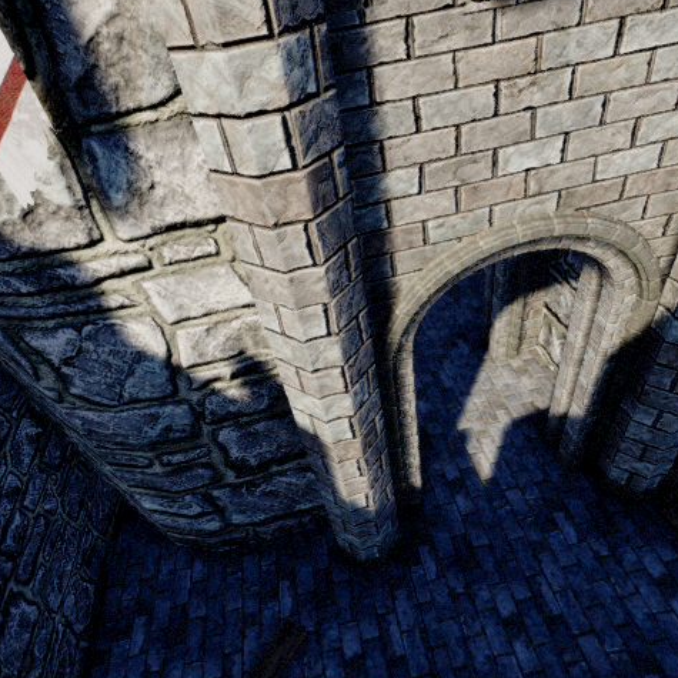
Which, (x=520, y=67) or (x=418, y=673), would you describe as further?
(x=418, y=673)

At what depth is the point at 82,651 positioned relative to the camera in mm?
4478

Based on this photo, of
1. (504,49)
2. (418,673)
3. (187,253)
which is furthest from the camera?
(418,673)

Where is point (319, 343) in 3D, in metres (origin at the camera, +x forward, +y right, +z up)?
(2.69, -0.11, -0.03)

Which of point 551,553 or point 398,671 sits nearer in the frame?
point 398,671

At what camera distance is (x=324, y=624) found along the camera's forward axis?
436 centimetres

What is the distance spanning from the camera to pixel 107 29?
2.13 metres

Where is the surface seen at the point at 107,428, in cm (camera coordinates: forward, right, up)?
(377, -187, -74)

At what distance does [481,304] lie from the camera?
7667 millimetres

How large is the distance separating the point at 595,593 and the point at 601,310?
105 inches

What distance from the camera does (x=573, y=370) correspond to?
4.58m

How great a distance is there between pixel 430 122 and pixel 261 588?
15.0 ft

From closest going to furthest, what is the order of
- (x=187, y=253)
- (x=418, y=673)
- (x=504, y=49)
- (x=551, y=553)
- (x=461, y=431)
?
1. (x=504, y=49)
2. (x=187, y=253)
3. (x=418, y=673)
4. (x=551, y=553)
5. (x=461, y=431)

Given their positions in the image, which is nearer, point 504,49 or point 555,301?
point 504,49

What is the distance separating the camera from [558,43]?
238cm

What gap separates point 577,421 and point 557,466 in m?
0.87

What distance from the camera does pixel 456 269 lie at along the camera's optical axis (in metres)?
3.02

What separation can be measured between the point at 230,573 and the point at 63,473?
204 centimetres

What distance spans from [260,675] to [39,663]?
1.88 metres

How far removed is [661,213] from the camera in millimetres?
3135

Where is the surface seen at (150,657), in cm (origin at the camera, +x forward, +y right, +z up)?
(440, -181, -308)

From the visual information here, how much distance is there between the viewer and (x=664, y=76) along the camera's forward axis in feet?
8.41

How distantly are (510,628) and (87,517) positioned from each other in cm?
450
